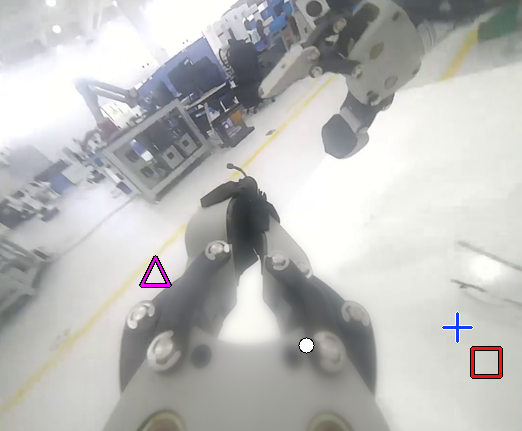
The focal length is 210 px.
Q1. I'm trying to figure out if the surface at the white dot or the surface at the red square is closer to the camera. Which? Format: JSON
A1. {"estimate": "surface at the white dot"}

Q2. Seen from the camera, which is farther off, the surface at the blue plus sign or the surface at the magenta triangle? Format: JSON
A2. {"estimate": "surface at the magenta triangle"}

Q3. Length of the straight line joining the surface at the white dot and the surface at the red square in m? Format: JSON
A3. {"estimate_m": 0.26}

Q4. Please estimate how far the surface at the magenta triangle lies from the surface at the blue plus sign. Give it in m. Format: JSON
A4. {"estimate_m": 1.95}

